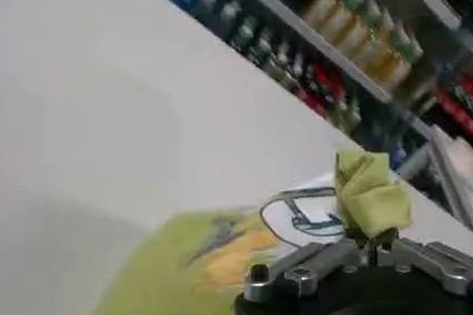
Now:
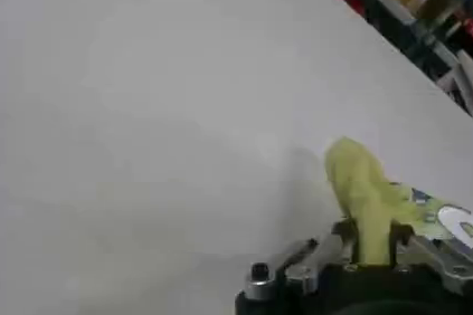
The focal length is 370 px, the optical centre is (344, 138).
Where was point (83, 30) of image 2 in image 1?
[16, 167]
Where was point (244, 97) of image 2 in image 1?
[162, 209]
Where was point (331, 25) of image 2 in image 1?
[275, 125]
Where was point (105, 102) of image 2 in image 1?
[21, 230]
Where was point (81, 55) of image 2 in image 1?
[8, 190]
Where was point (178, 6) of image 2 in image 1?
[115, 131]
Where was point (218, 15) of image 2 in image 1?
[154, 133]
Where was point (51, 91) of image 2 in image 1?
out of view
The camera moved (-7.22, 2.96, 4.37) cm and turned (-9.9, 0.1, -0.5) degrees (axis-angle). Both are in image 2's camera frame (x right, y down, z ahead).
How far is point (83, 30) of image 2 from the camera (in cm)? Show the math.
Same point in image 1: (16, 167)
Lens distortion: small
With the camera's turn undone = (16, 167) rotated by (9.9, -0.1, 0.5) degrees = (14, 100)
Parallax in y = 100 - 30 = 70 px
Pixels from centre = 100 - 138 = -38 px
Depth = (focal length · move down - pixels from centre · move ahead) / parallax = (370 · 2.96 - (-38) · 4.37) / 70 = (1095.2 - (-166.06)) / 70 = 1261.26 / 70 = 18.0 cm
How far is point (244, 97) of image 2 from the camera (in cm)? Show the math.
Same point in image 1: (162, 209)
Lens distortion: small
With the camera's turn undone = (162, 209) rotated by (9.9, -0.1, 0.5) degrees = (164, 143)
Parallax in x = 164 - 244 = -80 px
Pixels from centre = 164 - 344 = -180 px
Depth = (focal length · move right - pixels from centre · move ahead) / parallax = (370 · (-7.22) - (-180) · 4.37) / (-80) = (-2671.4 - (-786.6)) / (-80) = -1884.8 / (-80) = 23.6 cm
